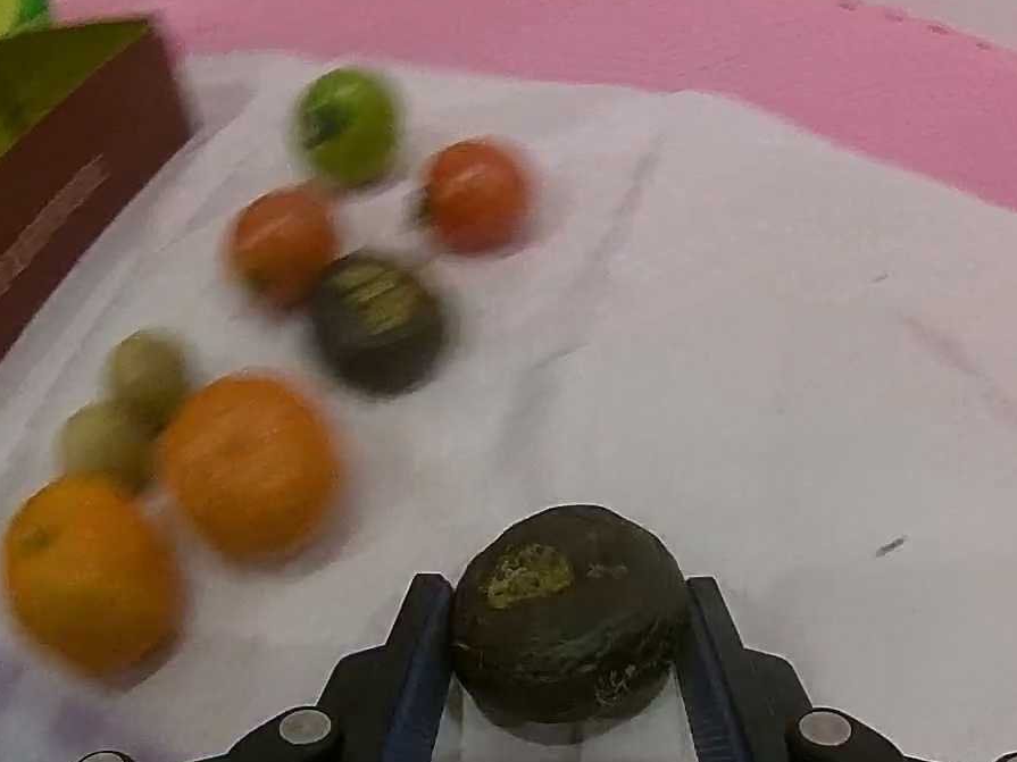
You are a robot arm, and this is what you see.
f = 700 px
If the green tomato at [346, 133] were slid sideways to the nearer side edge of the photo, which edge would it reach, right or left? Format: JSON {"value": "left"}
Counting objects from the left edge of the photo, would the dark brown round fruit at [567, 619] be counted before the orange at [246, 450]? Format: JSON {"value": "no"}
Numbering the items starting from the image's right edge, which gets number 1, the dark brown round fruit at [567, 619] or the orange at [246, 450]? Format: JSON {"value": "the dark brown round fruit"}
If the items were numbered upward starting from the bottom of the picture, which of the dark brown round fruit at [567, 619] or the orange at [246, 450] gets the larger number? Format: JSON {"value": "the orange"}
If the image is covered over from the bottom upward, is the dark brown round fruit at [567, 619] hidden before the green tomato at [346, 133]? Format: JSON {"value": "yes"}
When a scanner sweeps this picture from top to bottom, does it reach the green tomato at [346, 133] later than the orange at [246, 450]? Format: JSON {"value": "no"}
